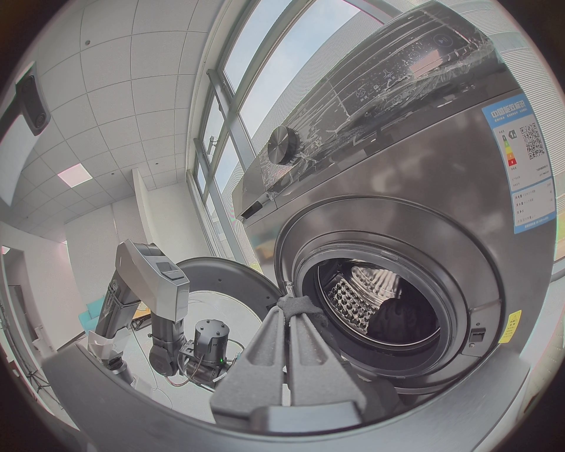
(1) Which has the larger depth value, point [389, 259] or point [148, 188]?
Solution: point [148, 188]
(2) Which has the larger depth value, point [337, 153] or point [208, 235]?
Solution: point [208, 235]
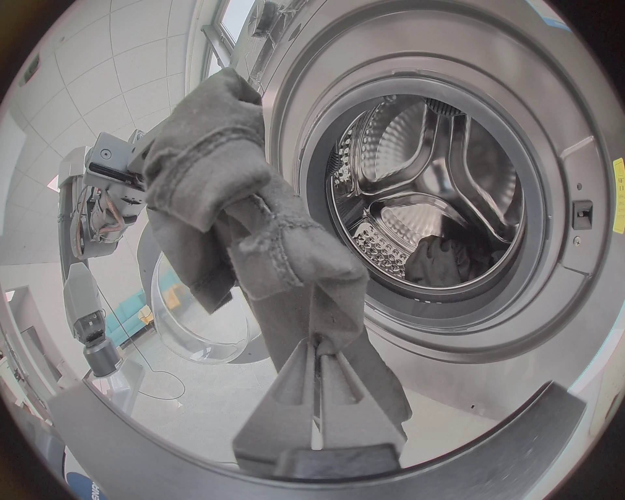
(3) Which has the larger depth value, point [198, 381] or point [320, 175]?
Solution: point [198, 381]
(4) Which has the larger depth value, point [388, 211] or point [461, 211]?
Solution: point [388, 211]
